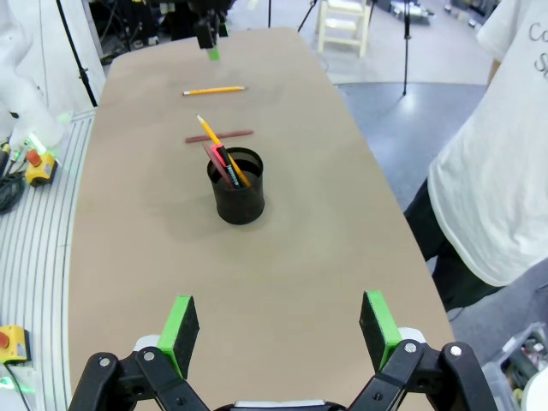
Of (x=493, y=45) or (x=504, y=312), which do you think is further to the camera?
(x=504, y=312)

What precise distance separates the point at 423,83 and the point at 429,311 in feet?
8.48

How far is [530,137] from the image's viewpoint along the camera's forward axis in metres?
0.37

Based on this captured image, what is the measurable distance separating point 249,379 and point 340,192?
1.142 ft

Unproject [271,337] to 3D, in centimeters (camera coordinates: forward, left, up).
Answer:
(41.6, 0.4, -17.3)

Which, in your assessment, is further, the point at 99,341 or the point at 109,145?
the point at 109,145

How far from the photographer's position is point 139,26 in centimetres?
249.9

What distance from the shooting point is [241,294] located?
449mm

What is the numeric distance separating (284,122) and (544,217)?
54.8 centimetres

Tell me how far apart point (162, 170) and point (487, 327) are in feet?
5.40

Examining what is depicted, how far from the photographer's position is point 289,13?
2.96 m

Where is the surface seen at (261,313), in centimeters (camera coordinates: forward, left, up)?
(43.4, 1.9, -14.3)

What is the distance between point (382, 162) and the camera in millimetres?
1867

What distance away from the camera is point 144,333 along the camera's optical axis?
41.1 cm

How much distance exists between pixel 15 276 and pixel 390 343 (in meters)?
0.84

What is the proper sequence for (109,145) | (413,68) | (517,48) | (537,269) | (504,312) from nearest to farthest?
1. (517,48)
2. (109,145)
3. (504,312)
4. (537,269)
5. (413,68)

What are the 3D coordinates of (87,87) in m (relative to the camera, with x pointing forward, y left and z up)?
(1.015, 0.747, 0.506)

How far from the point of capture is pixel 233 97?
2.264 feet

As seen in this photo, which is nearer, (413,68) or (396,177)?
(396,177)

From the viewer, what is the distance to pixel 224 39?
0.85m

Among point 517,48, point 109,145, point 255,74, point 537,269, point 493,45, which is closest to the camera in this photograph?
point 517,48

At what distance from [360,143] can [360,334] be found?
15.00 inches

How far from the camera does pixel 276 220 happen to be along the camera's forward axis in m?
0.52
